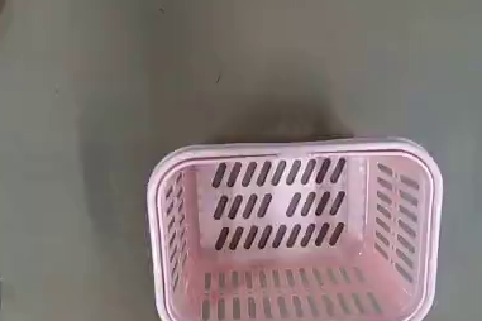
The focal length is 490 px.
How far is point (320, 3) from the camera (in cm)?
55.0
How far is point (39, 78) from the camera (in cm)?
57.5
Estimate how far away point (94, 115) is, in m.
0.585
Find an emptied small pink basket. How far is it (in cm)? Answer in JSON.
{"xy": [285, 242], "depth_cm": 62.3}
